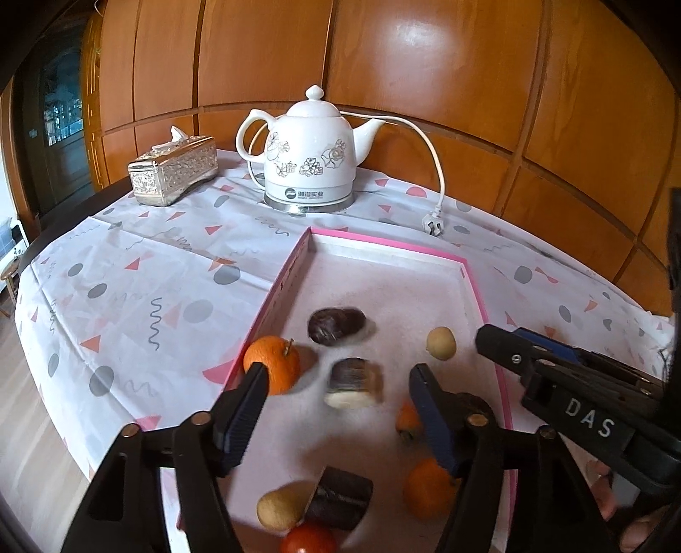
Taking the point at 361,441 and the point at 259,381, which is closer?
the point at 259,381

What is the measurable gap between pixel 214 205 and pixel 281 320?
11.18 inches

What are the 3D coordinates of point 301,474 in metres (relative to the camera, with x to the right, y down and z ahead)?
(-0.022, 0.107, 0.131)

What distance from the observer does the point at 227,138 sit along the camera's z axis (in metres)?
0.522

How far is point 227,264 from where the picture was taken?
26.7cm

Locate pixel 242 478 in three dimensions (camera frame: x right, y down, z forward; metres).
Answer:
(-0.058, 0.110, 0.122)

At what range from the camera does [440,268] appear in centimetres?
28.3

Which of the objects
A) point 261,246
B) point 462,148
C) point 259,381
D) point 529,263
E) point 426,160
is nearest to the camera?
point 259,381

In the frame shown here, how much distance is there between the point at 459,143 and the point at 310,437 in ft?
1.606

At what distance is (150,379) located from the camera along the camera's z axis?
0.160 m

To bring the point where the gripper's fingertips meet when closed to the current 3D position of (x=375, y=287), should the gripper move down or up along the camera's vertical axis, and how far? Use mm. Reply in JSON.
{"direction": "up", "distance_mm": 44}

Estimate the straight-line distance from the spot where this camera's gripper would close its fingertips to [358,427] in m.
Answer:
0.060

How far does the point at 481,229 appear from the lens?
410 millimetres

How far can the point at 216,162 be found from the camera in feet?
1.526

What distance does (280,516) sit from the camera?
9.4 centimetres

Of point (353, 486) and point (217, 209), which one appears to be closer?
point (353, 486)

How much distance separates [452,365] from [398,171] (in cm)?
39.1

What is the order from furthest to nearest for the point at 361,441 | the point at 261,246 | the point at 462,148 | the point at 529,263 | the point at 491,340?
the point at 462,148
the point at 529,263
the point at 261,246
the point at 361,441
the point at 491,340

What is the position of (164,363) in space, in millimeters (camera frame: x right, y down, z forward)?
(-141, 54, 174)

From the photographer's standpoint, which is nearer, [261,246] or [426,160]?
[261,246]

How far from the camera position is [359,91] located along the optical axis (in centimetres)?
37.3

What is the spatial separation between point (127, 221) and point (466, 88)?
2.092 feet

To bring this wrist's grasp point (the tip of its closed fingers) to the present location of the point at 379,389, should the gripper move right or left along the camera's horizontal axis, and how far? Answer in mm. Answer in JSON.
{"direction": "right", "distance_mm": 31}

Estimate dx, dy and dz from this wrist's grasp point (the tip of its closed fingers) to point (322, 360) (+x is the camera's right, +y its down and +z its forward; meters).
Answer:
(-0.011, 0.014, 0.063)

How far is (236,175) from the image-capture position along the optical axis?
0.475 metres

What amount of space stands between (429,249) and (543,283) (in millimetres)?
211

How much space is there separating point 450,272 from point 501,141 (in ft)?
0.982
